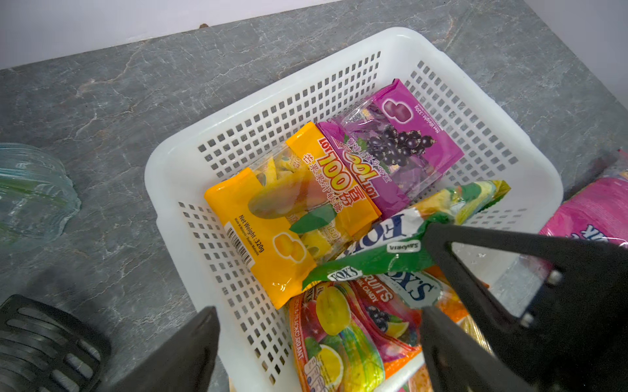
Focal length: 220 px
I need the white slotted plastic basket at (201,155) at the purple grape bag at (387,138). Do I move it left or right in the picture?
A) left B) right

B

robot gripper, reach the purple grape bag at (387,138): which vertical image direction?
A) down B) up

B

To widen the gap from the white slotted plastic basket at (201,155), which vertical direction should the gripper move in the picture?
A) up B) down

B

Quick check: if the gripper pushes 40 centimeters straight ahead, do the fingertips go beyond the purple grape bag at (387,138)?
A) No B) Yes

B

